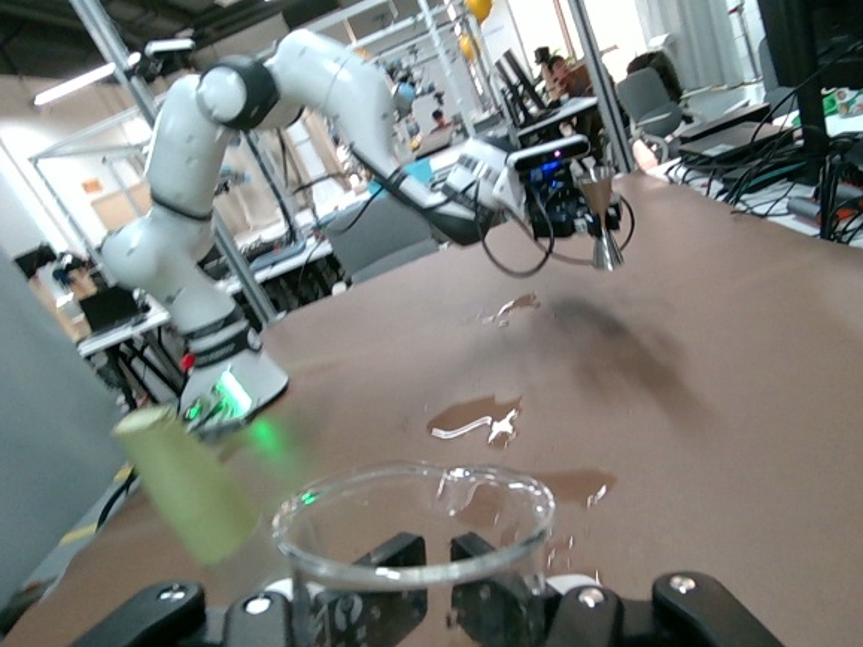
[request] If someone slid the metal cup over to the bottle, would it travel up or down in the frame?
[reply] down
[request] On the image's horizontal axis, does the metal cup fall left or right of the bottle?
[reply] right
